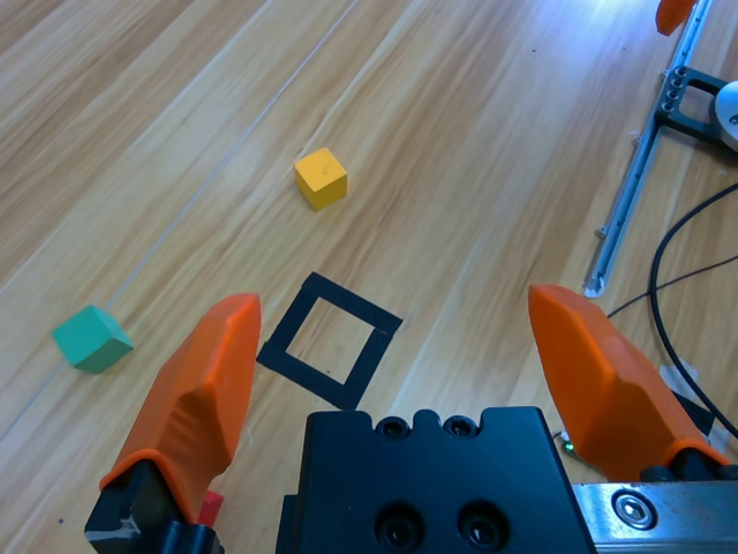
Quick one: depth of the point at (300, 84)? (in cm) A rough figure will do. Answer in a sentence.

From the lens, the point at (300, 84) is about 54 centimetres away.

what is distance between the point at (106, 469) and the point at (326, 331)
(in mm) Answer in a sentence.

The vector from the point at (106, 469) to the point at (326, 331) has a length of 222 millimetres.

